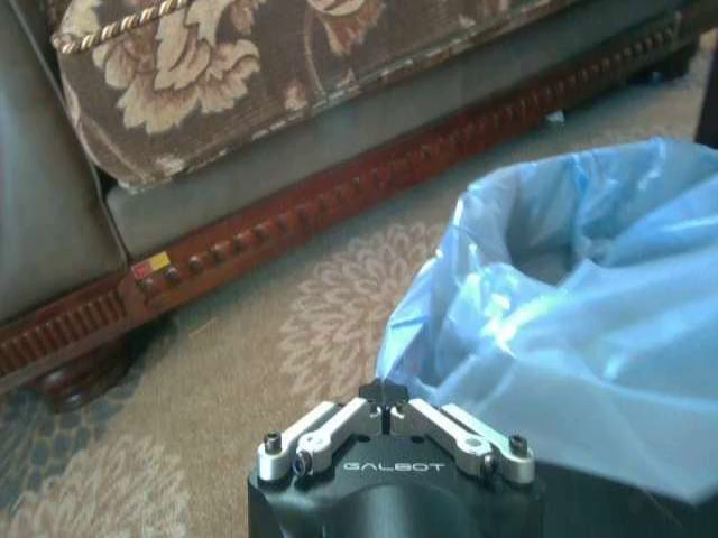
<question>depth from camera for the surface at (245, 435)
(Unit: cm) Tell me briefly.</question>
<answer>52.7 centimetres.</answer>
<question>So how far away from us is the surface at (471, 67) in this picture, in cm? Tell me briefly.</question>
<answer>Its depth is about 76.0 centimetres.</answer>
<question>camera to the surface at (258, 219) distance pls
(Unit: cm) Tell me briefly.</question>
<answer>Its depth is about 65.7 centimetres.</answer>
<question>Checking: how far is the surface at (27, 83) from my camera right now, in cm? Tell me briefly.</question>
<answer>Maybe 47.3 centimetres.</answer>
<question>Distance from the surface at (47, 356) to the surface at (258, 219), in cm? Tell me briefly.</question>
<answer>It's about 36.3 centimetres.</answer>
